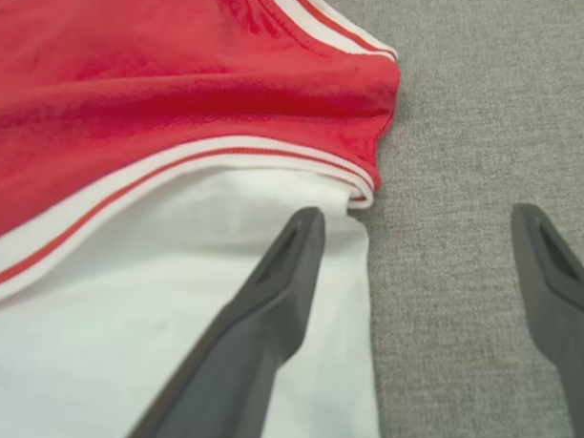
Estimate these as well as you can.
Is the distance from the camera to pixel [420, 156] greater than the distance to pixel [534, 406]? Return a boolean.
true
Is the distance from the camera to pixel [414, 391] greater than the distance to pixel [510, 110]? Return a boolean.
false
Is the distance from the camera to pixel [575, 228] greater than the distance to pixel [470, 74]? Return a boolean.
false
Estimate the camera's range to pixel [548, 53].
162mm
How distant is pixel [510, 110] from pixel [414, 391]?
99mm
